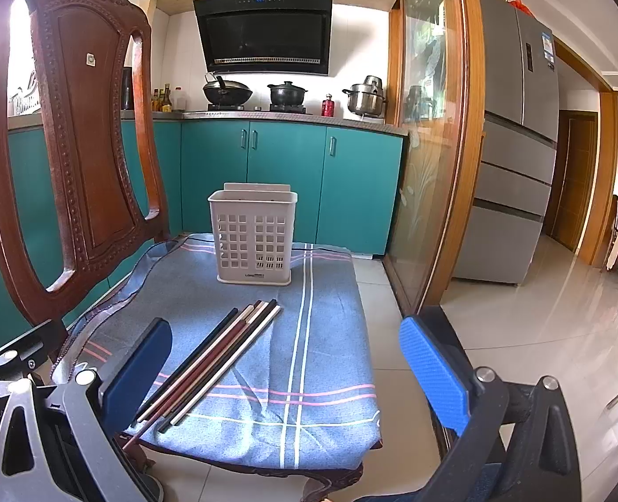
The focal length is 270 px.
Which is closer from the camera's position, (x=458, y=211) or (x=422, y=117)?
(x=458, y=211)

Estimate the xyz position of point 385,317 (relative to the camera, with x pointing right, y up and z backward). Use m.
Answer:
(0.340, -0.294, -1.147)

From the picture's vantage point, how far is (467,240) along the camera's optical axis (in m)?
1.353

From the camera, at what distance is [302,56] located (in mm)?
1497

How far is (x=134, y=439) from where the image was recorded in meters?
0.183

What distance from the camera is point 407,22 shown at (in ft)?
3.941

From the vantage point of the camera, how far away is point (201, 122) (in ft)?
4.350

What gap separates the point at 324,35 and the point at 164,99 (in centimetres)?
121.0

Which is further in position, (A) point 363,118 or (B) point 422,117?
(A) point 363,118

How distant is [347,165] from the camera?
1409 mm

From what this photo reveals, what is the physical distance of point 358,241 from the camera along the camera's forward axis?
5.211 ft

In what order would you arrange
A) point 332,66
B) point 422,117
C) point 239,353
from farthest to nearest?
point 332,66 → point 422,117 → point 239,353

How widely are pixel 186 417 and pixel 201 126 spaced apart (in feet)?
4.905

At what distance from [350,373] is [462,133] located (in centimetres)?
83.3

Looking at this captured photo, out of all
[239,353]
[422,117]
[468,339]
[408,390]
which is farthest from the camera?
[422,117]

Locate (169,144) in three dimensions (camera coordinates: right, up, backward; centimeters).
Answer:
(-74.9, 58.0, -125.6)

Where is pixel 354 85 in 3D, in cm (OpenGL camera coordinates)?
(32.2, 108.4, -154.6)

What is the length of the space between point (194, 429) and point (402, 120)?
1711 mm

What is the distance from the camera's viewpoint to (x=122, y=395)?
6.0 cm

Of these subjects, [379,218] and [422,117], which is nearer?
[422,117]

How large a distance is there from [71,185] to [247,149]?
48.22 inches

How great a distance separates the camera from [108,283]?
937 mm

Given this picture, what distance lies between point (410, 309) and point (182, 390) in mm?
1014
